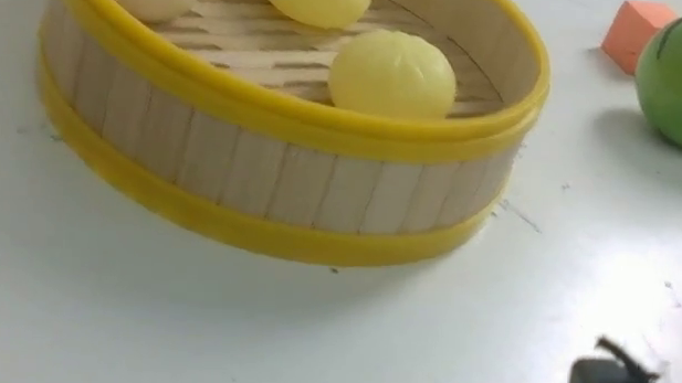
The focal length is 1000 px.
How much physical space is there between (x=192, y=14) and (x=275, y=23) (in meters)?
0.043

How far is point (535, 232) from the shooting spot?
466 mm

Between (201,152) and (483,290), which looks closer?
(201,152)

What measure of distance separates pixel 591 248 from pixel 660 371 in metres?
0.076

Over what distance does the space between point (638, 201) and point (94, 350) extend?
1.022 feet

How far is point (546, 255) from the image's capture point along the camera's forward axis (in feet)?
1.487

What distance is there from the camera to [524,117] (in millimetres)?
421

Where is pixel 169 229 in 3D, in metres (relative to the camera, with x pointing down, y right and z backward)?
(0.014, -0.066, -0.384)

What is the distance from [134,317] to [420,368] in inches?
4.16

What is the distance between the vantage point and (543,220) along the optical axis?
477 mm

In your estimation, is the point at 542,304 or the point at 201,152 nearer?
the point at 201,152

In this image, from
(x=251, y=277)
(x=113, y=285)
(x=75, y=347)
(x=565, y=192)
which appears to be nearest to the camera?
(x=75, y=347)

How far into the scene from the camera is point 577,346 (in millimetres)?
406

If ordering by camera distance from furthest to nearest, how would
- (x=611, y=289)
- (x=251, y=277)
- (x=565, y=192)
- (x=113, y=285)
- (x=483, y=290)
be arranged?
(x=565, y=192) → (x=611, y=289) → (x=483, y=290) → (x=251, y=277) → (x=113, y=285)

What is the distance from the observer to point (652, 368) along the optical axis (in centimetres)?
41.2

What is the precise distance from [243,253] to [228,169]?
1.42 inches

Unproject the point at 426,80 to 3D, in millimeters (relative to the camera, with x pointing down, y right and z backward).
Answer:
(-47, 36, -422)

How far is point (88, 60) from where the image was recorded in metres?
0.380

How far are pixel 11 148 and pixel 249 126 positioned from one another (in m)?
0.101

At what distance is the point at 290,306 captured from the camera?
0.371 m

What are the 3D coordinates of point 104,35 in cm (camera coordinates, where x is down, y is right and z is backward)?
(-5.8, -8.8, -36.9)

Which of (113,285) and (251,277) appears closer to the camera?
(113,285)

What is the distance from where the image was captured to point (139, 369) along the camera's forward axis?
324 mm
